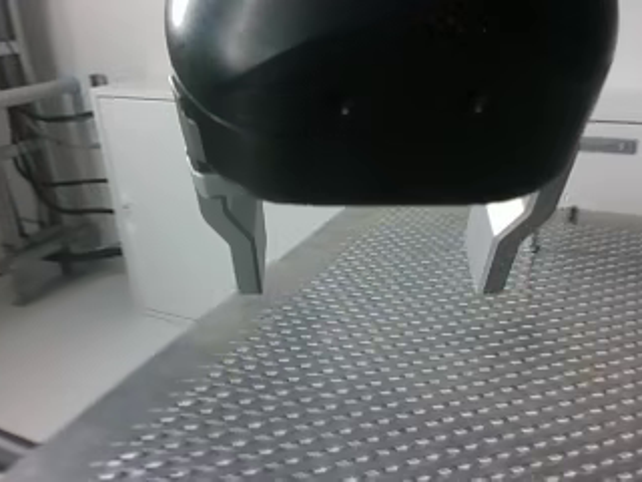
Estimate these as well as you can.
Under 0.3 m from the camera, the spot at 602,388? No.
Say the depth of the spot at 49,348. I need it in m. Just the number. 1.81
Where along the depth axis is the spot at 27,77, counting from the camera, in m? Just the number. 2.06
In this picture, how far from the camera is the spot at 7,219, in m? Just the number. 2.00
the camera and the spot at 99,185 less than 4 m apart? Yes.
